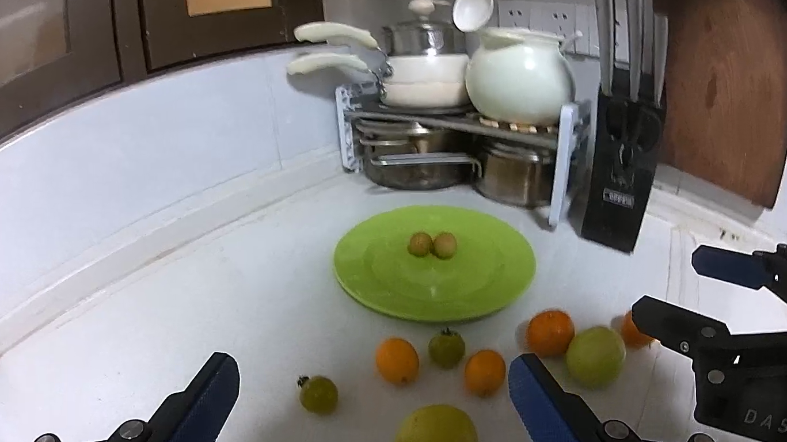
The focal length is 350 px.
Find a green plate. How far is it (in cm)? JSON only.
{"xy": [470, 288], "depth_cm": 34.4}
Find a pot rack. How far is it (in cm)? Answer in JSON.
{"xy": [516, 135], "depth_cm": 39.9}
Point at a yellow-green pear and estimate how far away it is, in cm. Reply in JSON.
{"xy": [434, 441], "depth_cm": 17.4}
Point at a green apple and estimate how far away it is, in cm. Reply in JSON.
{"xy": [595, 357], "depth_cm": 21.3}
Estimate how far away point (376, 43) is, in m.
0.485
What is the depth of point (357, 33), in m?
0.466
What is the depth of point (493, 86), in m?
0.387
